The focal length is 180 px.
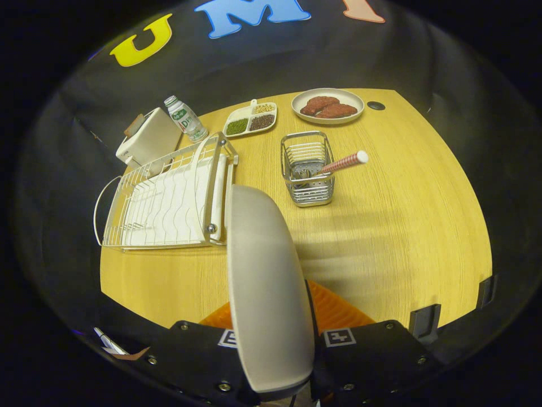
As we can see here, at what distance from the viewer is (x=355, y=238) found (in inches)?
10.72

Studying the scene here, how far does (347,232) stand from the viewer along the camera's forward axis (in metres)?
0.281

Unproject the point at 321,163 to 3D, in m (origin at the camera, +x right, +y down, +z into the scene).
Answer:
(0.094, -0.088, 0.333)

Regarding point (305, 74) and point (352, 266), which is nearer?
point (352, 266)

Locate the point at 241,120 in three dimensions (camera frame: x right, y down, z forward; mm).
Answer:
(-91, -281, 492)

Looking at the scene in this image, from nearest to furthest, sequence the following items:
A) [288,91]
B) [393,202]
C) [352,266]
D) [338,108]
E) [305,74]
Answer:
[352,266]
[393,202]
[338,108]
[305,74]
[288,91]

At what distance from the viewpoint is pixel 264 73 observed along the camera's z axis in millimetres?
516

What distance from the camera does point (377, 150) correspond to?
13.24 inches

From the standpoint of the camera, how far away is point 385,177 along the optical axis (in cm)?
30.4

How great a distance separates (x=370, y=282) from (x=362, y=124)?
1.339 feet

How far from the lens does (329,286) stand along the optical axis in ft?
0.814

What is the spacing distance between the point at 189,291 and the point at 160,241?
15.5 centimetres

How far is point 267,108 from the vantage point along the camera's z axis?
49.2 centimetres

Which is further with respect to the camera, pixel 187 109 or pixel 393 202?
pixel 187 109

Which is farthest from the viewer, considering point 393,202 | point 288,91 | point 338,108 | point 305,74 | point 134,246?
point 288,91

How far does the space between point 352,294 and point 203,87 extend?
839mm

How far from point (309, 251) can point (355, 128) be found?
1.129 feet

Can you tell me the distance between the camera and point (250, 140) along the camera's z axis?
45.3cm

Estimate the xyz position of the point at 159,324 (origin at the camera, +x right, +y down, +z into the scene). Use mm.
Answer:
(-288, 329, 292)

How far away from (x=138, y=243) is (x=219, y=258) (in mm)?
275

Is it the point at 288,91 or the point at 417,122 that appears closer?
the point at 417,122

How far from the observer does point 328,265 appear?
0.265m

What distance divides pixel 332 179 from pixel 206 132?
0.433 metres
